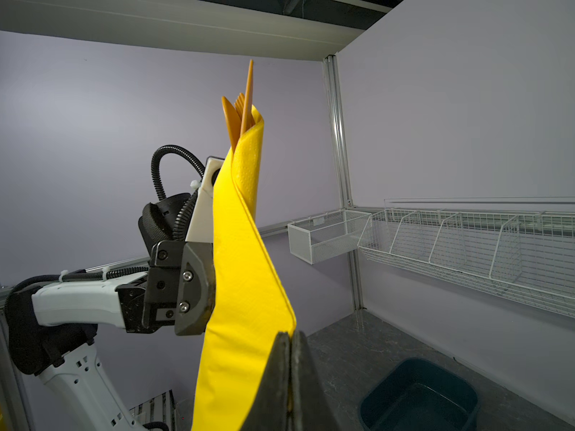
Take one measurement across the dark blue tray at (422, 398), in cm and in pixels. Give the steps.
Actual span ~ 22.1 cm
Edge pixels: (368, 394), (477, 394)
Span in pixels = 477 - 368 = 109 px
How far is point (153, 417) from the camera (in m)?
0.639
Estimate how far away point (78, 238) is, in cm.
61.1
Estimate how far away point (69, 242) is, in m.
0.603
